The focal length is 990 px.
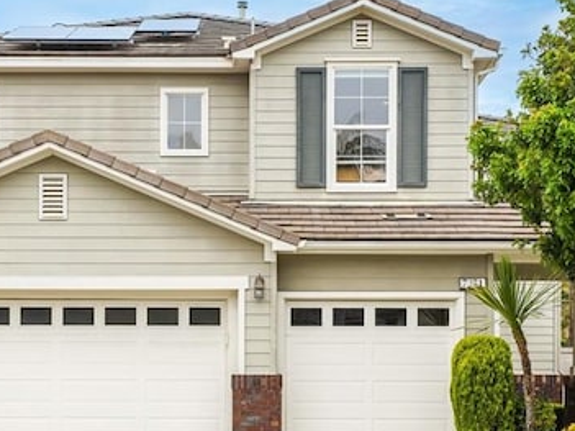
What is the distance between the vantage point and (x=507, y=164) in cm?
1055

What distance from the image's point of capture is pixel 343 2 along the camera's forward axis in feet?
50.2

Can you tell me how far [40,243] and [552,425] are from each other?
7.38 metres

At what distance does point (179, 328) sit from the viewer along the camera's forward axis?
14.2 metres

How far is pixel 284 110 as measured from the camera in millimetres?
15511

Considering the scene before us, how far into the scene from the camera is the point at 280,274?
47.3 feet

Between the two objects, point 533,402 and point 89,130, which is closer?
point 533,402

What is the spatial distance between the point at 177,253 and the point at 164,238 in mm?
275

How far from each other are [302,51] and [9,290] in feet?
18.8

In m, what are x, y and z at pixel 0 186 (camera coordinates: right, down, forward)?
(-3.96, -0.40, 13.74)

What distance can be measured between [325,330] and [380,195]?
7.81ft

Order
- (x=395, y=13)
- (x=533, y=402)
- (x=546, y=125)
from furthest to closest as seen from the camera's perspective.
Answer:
(x=395, y=13), (x=533, y=402), (x=546, y=125)

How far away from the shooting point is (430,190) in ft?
50.5

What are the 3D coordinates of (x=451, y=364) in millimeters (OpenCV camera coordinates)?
(2327, 2118, 14005)

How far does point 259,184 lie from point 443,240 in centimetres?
309

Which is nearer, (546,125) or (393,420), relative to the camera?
(546,125)

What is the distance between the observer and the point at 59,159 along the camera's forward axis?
13765mm

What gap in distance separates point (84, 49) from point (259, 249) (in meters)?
4.93

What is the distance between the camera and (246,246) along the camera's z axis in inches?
548

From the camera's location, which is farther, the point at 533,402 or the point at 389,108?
the point at 389,108

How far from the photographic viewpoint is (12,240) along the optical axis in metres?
13.8

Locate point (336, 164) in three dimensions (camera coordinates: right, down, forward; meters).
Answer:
(0.77, -0.79, 15.48)

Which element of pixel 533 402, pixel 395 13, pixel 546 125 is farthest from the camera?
pixel 395 13
